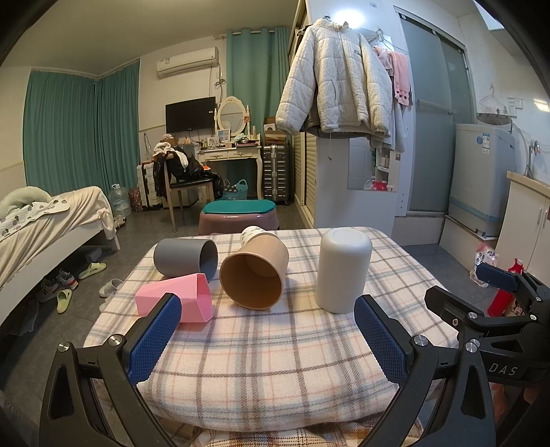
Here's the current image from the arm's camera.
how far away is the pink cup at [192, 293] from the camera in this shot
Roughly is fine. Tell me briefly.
Its depth is about 227 millimetres.

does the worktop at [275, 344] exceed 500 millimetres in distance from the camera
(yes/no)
no

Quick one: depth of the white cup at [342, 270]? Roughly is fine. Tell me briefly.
Roughly 239 millimetres.

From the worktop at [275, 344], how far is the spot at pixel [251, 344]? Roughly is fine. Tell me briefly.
27 millimetres

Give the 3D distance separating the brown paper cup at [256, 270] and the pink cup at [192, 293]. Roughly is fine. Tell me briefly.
About 132 millimetres, straight-line.

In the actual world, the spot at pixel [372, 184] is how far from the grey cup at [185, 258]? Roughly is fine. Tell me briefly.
The distance is about 1410 millimetres.

